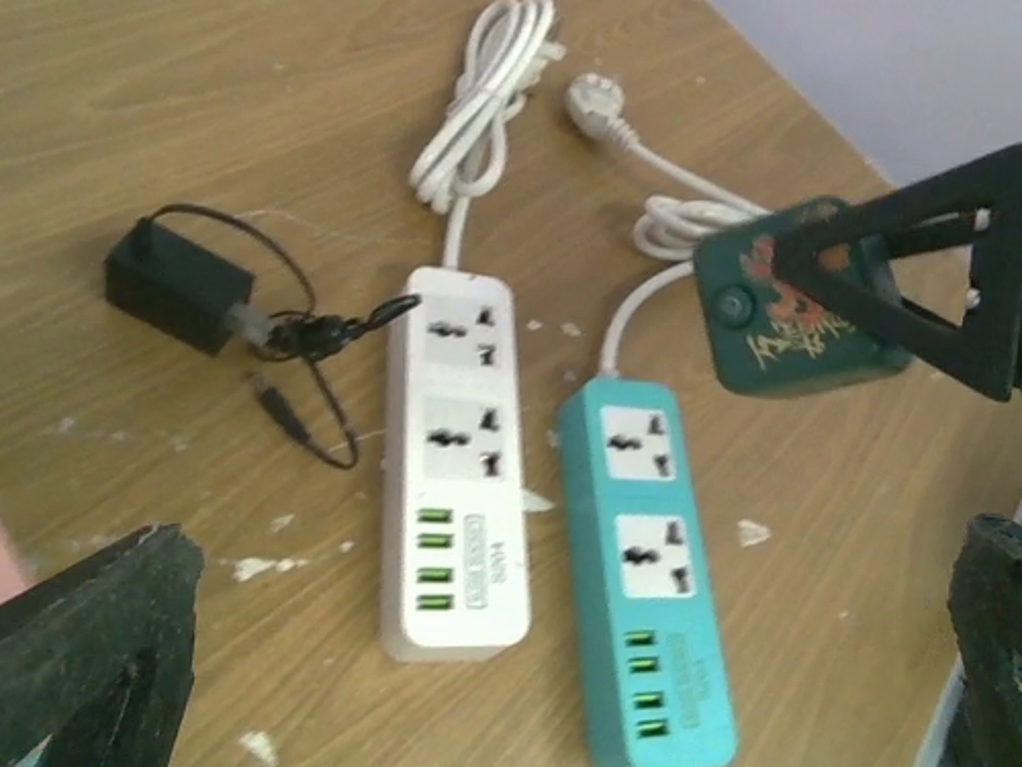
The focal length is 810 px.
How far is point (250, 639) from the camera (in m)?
0.282
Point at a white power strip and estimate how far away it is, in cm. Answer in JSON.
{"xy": [454, 594], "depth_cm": 29.0}
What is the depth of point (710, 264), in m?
0.270
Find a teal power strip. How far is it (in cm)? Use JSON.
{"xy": [655, 684], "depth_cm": 30.3}
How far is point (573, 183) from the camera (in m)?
0.472
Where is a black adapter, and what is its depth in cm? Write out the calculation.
Pixel: (168, 281)
Edges: (112, 251), (229, 314)
Size in the image = √((229 - 112)² + (314 - 251)²) = 133 px
Physical size ≈ 4.8 cm
Depth = focal length · physical size / size in the image = 810 · 4.8 / 133 = 29.2 cm
